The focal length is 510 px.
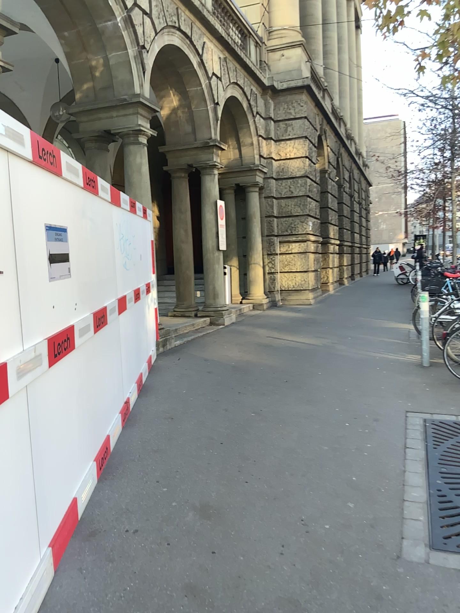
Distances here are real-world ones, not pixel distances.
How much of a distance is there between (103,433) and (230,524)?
1.36 metres

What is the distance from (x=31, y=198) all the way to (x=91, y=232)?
4.01ft

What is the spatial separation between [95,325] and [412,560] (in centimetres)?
244

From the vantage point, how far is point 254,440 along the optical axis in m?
4.10

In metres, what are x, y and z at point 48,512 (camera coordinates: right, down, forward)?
(-0.88, 1.03, 2.47)

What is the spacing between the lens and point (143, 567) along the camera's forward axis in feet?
8.20

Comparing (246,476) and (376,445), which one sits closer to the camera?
(246,476)

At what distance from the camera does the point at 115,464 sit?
12.1 ft

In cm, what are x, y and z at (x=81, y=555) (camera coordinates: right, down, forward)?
(-75, 130, 261)

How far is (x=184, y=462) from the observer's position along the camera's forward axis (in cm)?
372

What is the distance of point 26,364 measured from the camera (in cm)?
223

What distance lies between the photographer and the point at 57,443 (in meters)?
2.65

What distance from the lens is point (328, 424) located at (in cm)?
441

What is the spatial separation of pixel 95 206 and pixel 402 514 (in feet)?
9.53

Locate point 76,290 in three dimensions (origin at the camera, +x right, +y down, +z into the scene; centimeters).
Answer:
(-93, -6, 311)

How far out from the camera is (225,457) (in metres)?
3.79

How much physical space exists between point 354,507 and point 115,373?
2.29 meters

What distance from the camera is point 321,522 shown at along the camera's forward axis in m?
2.88

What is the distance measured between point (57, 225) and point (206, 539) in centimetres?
186
